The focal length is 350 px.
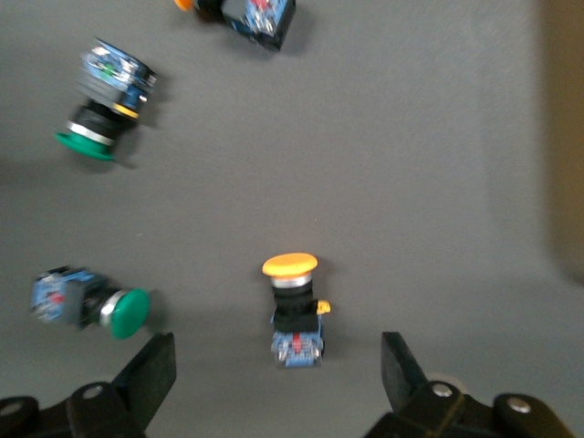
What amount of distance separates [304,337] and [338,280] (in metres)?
0.051

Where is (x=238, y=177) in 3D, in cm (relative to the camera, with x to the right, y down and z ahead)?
(-4.3, -3.3, 27.0)

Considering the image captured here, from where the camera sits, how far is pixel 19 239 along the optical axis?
29.3cm

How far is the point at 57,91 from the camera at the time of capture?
27.7cm

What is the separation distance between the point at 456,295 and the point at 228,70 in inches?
9.43

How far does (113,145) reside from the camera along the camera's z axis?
273 mm

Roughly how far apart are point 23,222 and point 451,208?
13.47 inches

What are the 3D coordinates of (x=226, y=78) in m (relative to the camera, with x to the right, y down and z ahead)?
(-0.051, -0.106, 0.263)

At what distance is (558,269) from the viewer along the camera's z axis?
25.4 cm

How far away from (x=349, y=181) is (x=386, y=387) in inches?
6.11

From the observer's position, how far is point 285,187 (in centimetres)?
26.8

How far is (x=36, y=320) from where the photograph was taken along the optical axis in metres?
0.300

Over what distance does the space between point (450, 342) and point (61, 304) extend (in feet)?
0.963

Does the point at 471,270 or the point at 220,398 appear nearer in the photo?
the point at 471,270

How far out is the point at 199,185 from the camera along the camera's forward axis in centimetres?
27.4

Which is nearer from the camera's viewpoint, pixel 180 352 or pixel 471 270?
pixel 471 270

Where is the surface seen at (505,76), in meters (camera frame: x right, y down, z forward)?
(0.146, -0.100, 0.243)

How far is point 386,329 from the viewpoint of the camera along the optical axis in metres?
0.272

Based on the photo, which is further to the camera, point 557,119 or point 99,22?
point 99,22

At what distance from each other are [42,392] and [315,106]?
33.6 centimetres

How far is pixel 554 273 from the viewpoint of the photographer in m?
0.254
